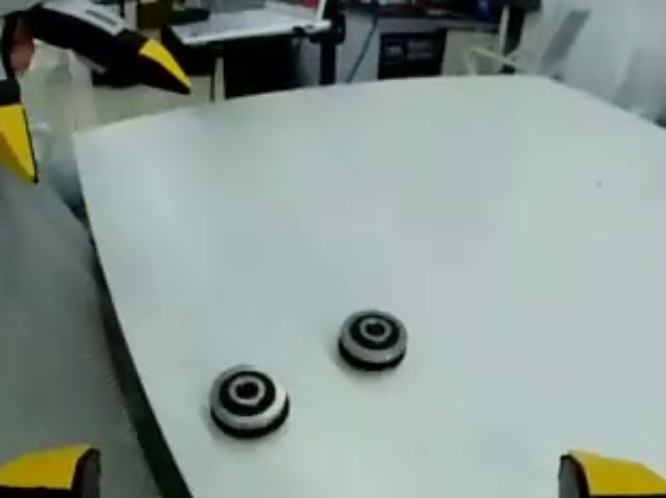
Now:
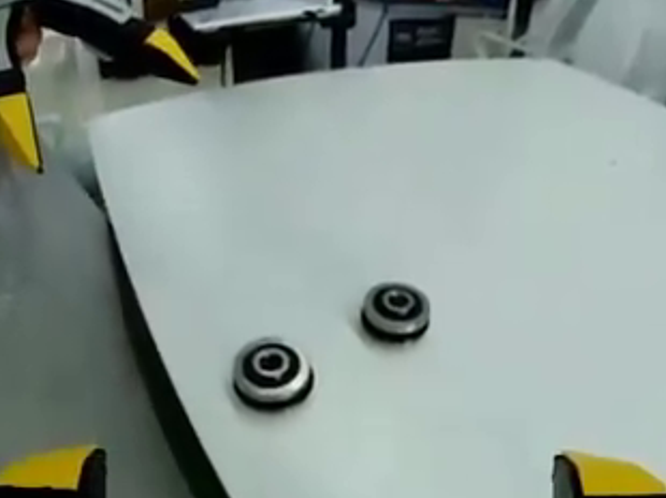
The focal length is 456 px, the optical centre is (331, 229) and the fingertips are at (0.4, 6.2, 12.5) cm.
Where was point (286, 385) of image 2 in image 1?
[262, 413]
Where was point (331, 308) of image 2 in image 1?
[310, 333]
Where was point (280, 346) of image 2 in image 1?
[256, 374]
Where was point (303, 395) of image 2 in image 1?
[279, 422]
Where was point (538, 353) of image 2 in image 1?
[517, 379]
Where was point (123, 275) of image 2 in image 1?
[104, 292]
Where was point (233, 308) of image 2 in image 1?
[213, 328]
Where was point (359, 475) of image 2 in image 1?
out of view
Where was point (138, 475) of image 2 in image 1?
[119, 490]
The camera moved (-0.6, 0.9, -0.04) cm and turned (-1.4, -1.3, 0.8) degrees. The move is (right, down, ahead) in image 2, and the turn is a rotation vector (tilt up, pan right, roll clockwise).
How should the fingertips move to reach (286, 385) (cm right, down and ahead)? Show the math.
Match in image 1: (262, 413)
Lens distortion: too large to triangulate
Depth ~ 22.2 cm
Right of the camera ~ -2.3 cm
Down from the camera ~ 7.9 cm
Offset = (right, down, depth) - fingertips = (-2.3, 7.9, 22.2) - (0.4, 6.2, 12.5) = (-2.7, 1.7, 9.7) cm
Between the fingers? no
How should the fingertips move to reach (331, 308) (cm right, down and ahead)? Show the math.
Match in image 1: (310, 333)
Lens distortion: too large to triangulate
Depth ~ 28.7 cm
Right of the camera = (x - centre x) * depth / focal length = (331 - 331) * 28.7 / 456 = 0.0 cm
Down from the camera = (y - centre y) * depth / focal length = (308 - 229) * 28.7 / 456 = 5.0 cm
Offset = (right, down, depth) - fingertips = (0.0, 5.0, 28.7) - (0.4, 6.2, 12.5) = (-0.4, -1.2, 16.2) cm
Between the fingers? no
